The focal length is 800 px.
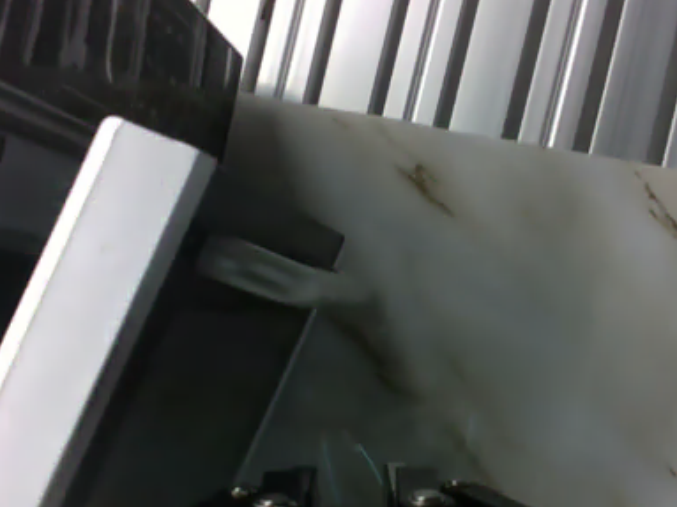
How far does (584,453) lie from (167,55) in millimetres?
298

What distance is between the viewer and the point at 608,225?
440 mm

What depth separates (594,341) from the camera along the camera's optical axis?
1.432ft

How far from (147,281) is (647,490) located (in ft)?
1.088

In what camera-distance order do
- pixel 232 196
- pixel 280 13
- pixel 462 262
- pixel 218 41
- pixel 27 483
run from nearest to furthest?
pixel 27 483
pixel 232 196
pixel 218 41
pixel 462 262
pixel 280 13

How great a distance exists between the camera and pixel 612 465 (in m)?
0.430

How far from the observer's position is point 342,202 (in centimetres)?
46.6

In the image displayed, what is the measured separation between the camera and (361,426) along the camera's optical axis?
0.454 metres

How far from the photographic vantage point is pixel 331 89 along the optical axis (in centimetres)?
47.6

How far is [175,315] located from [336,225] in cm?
24.0

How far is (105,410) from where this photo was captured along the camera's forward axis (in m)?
0.213

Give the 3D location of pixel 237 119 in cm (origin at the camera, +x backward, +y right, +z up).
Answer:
(-48.0, -6.0, 8.0)

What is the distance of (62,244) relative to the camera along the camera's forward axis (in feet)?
0.657

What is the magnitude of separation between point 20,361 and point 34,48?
110mm

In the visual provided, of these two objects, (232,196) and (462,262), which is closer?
(232,196)

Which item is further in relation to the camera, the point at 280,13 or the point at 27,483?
the point at 280,13

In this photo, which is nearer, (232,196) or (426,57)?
(232,196)

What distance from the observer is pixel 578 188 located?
0.444 metres

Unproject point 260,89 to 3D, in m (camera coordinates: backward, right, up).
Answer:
(-0.484, -0.047, 0.099)

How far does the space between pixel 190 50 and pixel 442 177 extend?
0.524 ft

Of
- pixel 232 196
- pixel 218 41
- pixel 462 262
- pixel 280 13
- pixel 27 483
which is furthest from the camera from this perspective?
pixel 280 13

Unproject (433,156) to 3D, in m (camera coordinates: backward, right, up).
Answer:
(-0.459, 0.055, 0.056)

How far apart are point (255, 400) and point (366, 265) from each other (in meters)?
0.107
